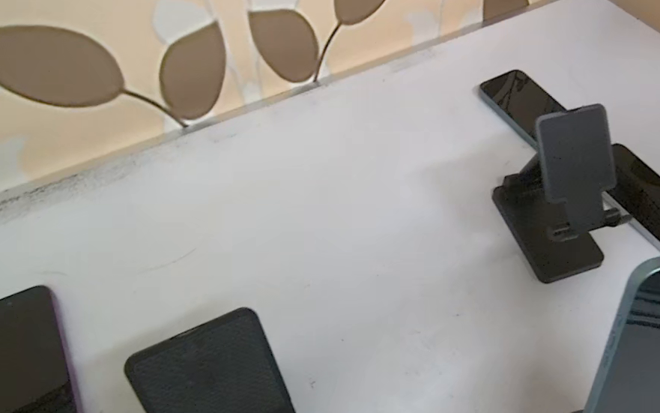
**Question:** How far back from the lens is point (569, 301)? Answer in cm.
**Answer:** around 40.5 cm

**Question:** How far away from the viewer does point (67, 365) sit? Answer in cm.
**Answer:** around 41.0 cm

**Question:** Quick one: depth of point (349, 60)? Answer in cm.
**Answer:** around 67.4 cm

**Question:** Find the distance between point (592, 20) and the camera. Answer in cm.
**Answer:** around 70.2 cm

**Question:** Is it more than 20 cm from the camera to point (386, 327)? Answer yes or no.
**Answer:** yes

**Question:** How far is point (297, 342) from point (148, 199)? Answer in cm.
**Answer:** around 21.0 cm

